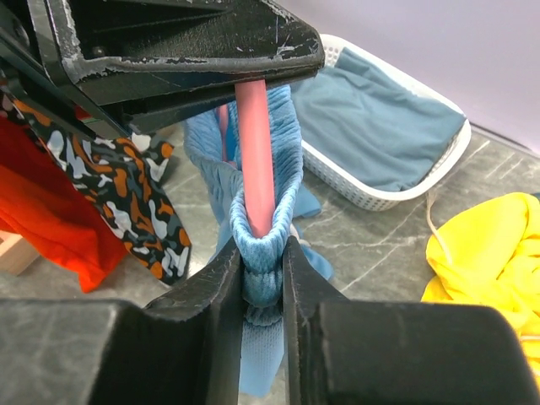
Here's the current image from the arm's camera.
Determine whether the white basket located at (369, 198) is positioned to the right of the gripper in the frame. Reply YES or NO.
YES.
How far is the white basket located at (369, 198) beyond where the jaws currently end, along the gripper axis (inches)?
9.0
